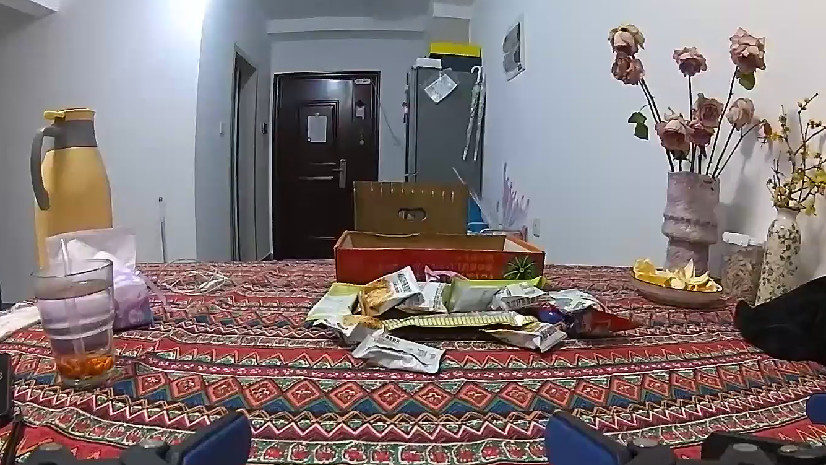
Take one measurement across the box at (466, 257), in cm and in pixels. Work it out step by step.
Real size ≈ 32.4 cm
Endpoints: (335, 257), (544, 257)
Size in pixels = 544 - 335 = 209 px
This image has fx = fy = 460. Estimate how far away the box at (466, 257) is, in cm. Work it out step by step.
Distance = focal length * real size / size in pixels = 460 * 32.4 / 209 = 71.3 cm
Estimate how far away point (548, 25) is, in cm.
183.1
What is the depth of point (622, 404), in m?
0.35
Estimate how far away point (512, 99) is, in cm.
250.4
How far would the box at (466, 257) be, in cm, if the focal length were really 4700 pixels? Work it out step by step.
Distance = focal length * real size / size in pixels = 4700 * 32.4 / 209 = 728.6 cm
